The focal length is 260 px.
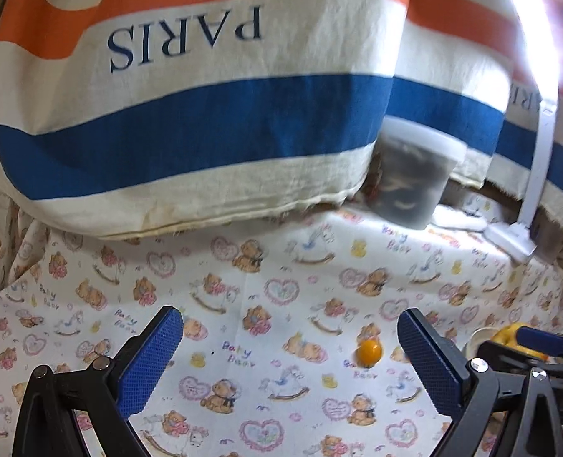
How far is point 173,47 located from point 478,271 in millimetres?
395

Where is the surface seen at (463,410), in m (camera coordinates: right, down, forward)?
(0.049, 0.049, 0.043)

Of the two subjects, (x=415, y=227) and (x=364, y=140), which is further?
(x=415, y=227)

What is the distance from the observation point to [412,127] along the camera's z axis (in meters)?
0.206

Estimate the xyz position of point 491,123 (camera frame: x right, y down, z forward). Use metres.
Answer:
(0.257, -0.133, 0.216)

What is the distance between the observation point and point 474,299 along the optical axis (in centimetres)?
26.5

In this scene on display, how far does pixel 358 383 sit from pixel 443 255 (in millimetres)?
167

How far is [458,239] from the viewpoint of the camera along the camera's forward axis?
0.828ft

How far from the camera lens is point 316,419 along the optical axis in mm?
180

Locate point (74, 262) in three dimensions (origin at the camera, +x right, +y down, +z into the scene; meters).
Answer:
(-0.257, 0.041, 0.239)

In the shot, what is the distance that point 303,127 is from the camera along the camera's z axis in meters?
0.180

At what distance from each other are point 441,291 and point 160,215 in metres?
0.310

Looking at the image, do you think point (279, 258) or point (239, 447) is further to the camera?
point (279, 258)

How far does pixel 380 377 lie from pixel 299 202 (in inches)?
8.19

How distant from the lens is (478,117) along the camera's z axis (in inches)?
8.70

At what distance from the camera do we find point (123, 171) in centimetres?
17.0

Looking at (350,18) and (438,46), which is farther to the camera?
(438,46)

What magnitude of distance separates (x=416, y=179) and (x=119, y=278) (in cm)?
34.3

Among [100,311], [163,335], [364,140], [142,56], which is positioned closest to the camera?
[163,335]

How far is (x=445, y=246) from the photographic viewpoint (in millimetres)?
243

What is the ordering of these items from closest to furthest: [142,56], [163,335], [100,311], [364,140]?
[163,335] → [142,56] → [364,140] → [100,311]

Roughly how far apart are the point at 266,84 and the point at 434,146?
16.2 centimetres

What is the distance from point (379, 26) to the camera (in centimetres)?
14.8
